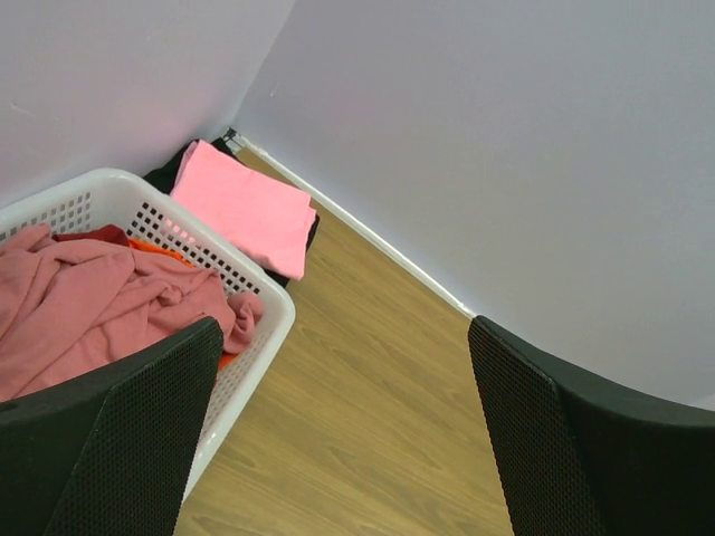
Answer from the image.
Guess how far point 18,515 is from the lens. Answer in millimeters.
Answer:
Around 66 mm.
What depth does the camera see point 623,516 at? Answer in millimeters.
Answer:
Around 67 mm.
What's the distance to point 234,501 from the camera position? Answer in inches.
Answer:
Around 17.4 in.
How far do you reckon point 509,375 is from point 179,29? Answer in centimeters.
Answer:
Around 51.1 cm.
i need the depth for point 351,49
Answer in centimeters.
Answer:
Around 72.8 cm.
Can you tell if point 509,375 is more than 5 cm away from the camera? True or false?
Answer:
True.
